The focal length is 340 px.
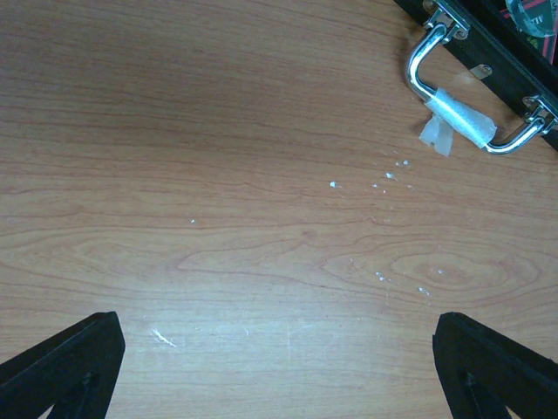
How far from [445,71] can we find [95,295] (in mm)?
275

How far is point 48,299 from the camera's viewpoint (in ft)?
0.658

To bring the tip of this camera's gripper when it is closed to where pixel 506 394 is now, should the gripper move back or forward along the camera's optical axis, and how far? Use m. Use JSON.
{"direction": "back", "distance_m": 0.029}

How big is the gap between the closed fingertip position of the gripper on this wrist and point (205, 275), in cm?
13.1

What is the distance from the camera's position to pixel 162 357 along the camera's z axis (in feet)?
0.709

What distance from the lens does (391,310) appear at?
24.5 centimetres

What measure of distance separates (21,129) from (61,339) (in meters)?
0.169

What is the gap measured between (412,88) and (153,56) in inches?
6.55

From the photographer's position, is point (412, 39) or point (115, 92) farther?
point (412, 39)

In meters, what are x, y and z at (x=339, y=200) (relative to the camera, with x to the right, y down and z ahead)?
(0.043, -0.007, 0.231)

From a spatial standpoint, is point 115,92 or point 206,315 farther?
point 206,315

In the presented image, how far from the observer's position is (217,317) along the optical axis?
221 millimetres

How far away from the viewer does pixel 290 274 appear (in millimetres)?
228

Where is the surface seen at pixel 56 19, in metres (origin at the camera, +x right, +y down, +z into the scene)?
(-0.124, -0.108, 0.190)

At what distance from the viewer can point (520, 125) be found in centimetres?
25.1

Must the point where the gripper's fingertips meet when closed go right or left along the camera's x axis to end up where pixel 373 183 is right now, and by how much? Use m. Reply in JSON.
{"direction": "right", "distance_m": 0.067}

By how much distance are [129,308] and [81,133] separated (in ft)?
0.356

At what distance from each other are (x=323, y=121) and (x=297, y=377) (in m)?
0.175

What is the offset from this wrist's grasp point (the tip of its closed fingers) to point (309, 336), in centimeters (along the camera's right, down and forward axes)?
(2.3, 5.2, 13.9)

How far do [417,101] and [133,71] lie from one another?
0.610 ft

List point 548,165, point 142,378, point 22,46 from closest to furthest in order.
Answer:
point 22,46, point 142,378, point 548,165

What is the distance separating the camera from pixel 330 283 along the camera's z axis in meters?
0.234

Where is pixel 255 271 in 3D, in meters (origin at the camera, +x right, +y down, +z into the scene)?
(-0.013, 0.040, 0.224)

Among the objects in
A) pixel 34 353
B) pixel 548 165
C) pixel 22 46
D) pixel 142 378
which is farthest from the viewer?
pixel 548 165

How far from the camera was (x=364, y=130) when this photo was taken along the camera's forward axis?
23.0 centimetres

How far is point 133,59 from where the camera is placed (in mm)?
200
